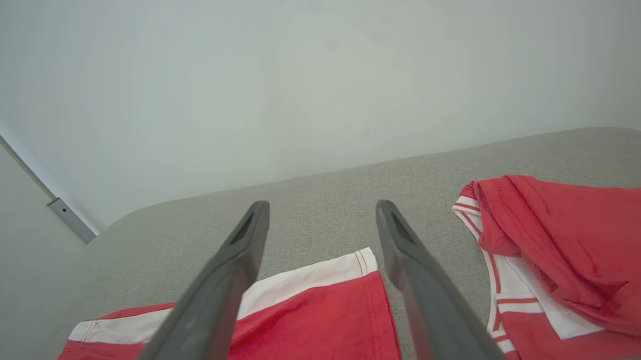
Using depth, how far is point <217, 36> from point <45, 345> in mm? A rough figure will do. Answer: roughly 571 millimeters
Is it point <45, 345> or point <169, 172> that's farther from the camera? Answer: Looks like point <169, 172>.
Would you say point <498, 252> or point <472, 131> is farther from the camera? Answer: Point <472, 131> is further.
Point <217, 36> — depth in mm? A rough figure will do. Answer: It's about 549 millimeters away.
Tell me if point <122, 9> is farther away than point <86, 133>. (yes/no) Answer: No
